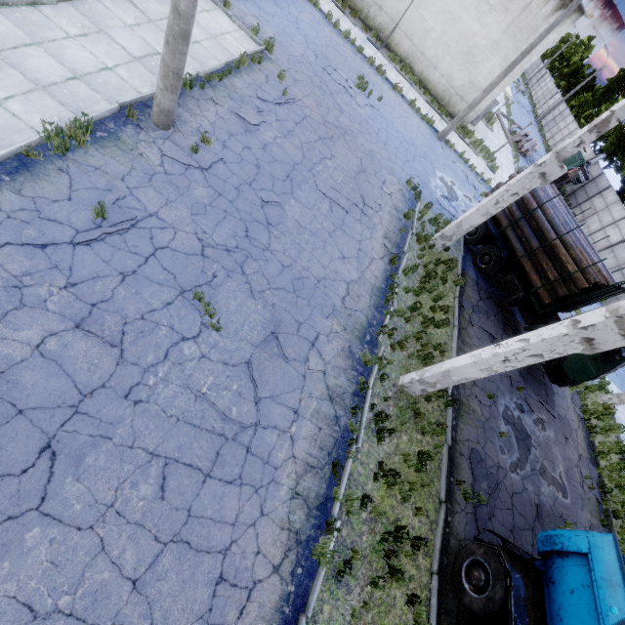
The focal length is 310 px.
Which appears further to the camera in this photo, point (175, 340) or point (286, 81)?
point (286, 81)

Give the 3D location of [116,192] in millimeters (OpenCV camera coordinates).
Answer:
(-4205, -2569, 6711)

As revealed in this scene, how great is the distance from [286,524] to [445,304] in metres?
9.45

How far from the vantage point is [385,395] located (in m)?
8.45

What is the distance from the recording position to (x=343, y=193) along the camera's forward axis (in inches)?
447

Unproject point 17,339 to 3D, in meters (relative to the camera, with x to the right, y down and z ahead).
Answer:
(-4.57, 0.42, 4.84)

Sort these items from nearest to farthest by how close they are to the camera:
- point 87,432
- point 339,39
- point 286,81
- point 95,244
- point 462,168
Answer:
point 87,432 → point 95,244 → point 286,81 → point 339,39 → point 462,168

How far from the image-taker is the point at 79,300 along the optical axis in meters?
5.50

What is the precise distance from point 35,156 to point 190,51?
6895 millimetres

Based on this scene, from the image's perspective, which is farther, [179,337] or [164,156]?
[164,156]

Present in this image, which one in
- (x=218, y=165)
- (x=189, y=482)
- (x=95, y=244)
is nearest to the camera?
(x=189, y=482)

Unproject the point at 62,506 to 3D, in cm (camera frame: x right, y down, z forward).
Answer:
(-348, 270, 436)

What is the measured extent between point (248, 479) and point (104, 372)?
124 inches

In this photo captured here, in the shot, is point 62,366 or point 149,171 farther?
point 149,171

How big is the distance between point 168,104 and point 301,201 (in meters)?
4.20

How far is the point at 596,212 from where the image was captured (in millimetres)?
30438

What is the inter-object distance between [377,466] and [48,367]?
6.79 meters

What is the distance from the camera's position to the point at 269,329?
722 cm

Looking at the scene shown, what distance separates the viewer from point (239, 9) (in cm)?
1297

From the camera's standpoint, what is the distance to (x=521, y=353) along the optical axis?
21.2 feet

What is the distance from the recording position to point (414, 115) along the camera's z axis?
1928 centimetres

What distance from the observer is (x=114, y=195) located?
6.60 m

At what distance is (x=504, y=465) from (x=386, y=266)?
7.45m
